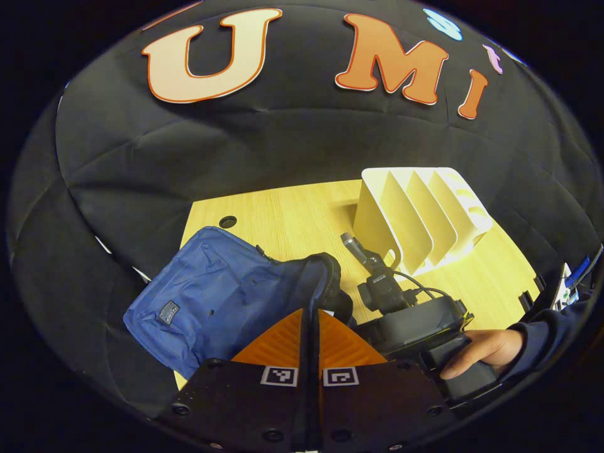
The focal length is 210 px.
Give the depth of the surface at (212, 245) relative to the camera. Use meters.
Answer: 0.375 m
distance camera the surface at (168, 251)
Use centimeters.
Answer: 69.6 cm
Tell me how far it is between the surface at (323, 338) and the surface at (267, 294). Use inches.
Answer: 10.3 in
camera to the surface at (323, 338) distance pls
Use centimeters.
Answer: 9.9 cm
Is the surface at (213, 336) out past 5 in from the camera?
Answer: Yep
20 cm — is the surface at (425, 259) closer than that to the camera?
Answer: Nope
